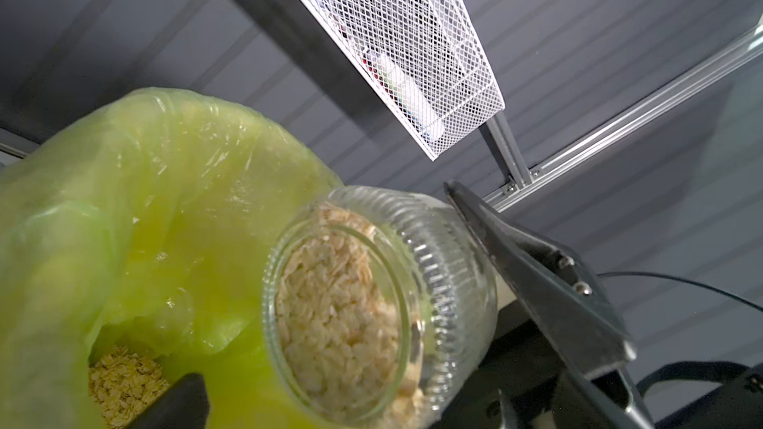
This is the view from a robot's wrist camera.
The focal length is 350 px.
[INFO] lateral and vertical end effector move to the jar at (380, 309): 0.000 meters to the right; 0.014 meters up
